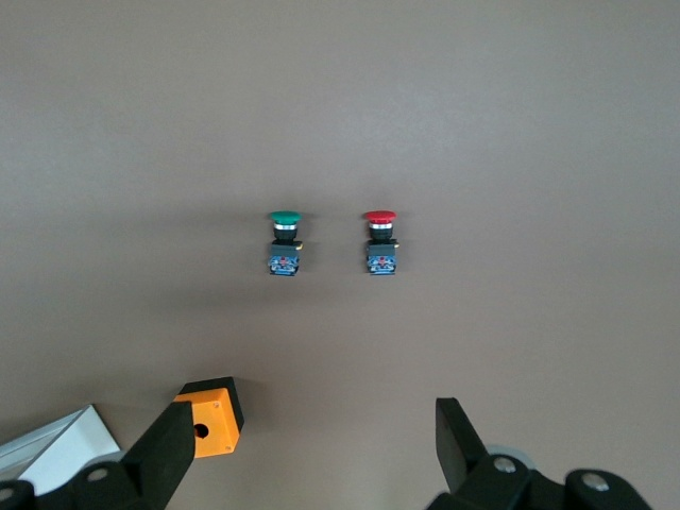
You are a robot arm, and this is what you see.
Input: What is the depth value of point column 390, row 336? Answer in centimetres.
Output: 57.0 cm
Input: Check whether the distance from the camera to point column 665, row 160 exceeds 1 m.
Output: Nope
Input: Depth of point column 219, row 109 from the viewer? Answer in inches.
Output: 19.9 in
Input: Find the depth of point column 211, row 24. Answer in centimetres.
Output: 48.2 cm
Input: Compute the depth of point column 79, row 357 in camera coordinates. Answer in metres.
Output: 0.581 m
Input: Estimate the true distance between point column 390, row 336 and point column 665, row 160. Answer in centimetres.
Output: 41.6 cm
